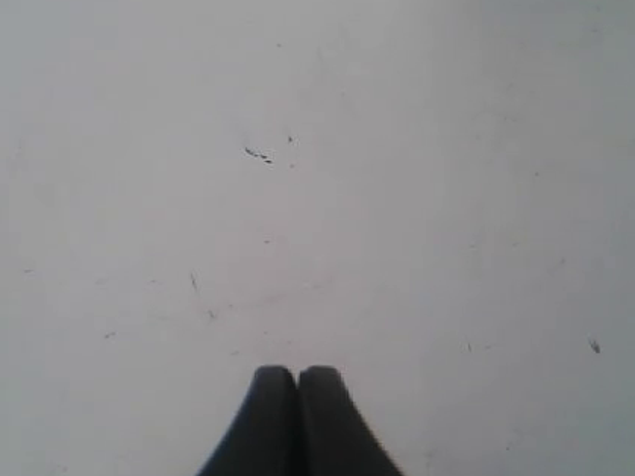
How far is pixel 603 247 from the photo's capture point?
28.2cm

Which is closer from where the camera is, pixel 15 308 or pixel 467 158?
pixel 15 308

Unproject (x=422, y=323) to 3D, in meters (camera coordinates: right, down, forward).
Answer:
(0.036, 0.030, 0.260)

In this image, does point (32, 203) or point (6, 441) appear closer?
point (6, 441)

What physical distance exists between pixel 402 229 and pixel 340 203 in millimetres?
27

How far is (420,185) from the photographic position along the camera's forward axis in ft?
0.996

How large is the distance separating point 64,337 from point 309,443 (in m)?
0.189

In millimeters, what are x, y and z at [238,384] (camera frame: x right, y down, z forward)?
(-26, 48, 246)

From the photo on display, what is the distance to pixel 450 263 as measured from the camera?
27.7 cm

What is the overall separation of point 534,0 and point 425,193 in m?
0.152

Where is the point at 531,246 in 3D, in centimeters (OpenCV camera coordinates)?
(7.9, 0.3, 28.2)

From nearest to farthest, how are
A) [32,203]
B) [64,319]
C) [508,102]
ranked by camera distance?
1. [64,319]
2. [32,203]
3. [508,102]

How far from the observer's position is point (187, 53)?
366 mm

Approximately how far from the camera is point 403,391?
24.3cm

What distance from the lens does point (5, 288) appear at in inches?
10.74

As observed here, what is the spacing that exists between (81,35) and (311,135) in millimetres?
144

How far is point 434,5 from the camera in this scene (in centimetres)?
38.7

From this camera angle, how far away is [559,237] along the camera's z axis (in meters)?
0.285

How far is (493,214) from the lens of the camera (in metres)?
0.293

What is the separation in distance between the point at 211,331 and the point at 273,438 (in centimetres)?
17.0

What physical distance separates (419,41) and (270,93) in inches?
3.17

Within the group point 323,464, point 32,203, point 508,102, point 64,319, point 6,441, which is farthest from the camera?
point 508,102
